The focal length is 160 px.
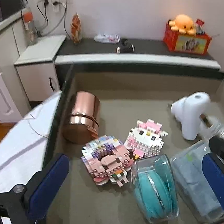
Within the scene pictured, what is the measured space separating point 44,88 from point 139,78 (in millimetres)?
995

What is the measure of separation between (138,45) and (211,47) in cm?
76.2

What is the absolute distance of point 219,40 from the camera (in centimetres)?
116.3

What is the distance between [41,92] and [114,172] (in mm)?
1111

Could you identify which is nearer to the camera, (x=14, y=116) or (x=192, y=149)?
(x=192, y=149)

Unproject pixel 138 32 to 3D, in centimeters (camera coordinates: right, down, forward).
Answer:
(20.0, -64.4, 117.5)

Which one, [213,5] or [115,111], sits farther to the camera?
[213,5]

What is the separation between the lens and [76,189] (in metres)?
0.170

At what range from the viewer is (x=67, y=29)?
113.6 centimetres

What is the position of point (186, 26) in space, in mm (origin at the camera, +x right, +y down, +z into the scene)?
(506, -603, 923)

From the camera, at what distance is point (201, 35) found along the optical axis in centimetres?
97.5

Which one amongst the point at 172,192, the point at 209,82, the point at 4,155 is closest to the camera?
the point at 172,192

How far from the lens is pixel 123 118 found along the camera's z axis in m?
0.239

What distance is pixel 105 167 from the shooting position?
167 millimetres

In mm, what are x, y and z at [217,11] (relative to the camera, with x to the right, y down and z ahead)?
(878, -873, 954)

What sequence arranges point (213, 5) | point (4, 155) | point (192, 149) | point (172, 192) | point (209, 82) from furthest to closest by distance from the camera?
point (213, 5) > point (209, 82) > point (4, 155) > point (192, 149) > point (172, 192)

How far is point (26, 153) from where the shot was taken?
7.86 inches

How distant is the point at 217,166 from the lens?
0.081 metres

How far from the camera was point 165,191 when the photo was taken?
0.407 feet

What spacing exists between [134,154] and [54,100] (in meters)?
0.173

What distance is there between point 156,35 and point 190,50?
314mm

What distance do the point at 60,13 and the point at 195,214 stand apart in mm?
1344

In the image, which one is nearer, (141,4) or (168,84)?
(168,84)
